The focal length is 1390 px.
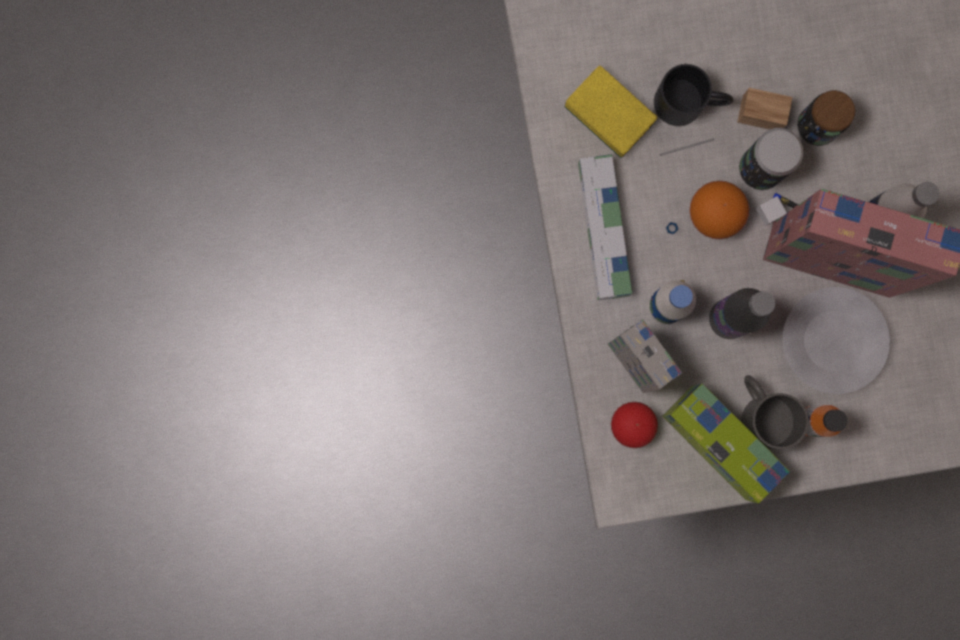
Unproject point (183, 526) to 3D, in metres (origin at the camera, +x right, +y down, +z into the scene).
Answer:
(-0.577, 0.402, 2.699)

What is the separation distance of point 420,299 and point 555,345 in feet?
0.92

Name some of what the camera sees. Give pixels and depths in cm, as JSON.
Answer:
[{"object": "box", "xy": [863, 245], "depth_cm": 172.3}]

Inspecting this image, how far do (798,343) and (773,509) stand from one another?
2.653 feet

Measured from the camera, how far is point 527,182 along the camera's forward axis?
9.054ft

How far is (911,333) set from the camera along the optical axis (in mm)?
1994

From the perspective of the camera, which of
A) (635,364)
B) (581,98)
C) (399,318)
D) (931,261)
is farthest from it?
(399,318)

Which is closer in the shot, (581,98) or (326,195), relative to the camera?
(581,98)

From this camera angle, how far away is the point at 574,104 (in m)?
1.99

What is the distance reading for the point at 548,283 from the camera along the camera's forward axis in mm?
2743

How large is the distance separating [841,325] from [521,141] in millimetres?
962

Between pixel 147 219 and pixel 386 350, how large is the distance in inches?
21.31

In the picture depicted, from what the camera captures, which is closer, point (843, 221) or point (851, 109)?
point (843, 221)

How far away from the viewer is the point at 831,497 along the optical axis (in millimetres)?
2711

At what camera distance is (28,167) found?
108.50 inches

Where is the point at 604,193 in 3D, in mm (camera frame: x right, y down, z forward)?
(177, -179, 1967)

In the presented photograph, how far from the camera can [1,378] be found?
2720 millimetres

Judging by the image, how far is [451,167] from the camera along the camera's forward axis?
108.72 inches
